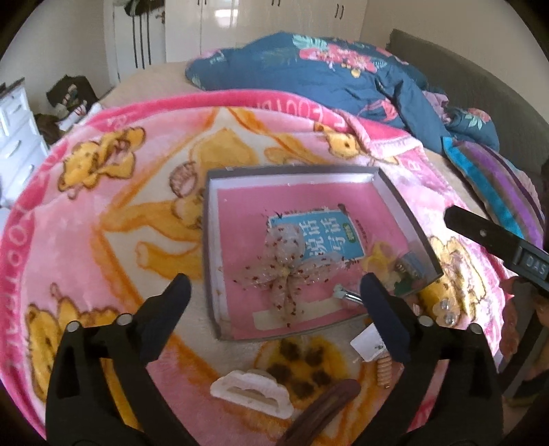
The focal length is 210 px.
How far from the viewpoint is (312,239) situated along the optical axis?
27.5cm

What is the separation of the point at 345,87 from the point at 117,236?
583mm

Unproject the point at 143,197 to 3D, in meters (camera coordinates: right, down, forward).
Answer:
(-0.202, -0.033, 0.282)

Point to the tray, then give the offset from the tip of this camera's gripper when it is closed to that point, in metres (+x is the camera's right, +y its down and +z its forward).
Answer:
[210, 240], offset (-0.075, -0.009, 0.110)

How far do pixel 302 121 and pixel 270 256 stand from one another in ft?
1.145

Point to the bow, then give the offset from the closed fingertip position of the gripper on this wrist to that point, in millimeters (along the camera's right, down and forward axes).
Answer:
(287, 271), offset (13, 21, 87)

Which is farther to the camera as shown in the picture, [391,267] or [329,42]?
[329,42]

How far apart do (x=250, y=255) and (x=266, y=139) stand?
10.29 inches

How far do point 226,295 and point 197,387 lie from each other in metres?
0.110

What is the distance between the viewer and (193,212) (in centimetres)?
28.3

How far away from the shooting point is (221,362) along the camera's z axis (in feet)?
0.566

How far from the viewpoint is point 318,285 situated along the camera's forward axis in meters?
0.237

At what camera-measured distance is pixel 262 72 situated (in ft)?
1.503

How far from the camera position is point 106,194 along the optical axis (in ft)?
0.883

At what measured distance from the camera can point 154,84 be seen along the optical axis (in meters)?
0.697

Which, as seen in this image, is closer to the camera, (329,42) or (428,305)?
(428,305)

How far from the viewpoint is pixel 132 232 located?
0.241 metres

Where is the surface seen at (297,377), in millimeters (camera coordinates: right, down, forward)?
(23, 159, 168)
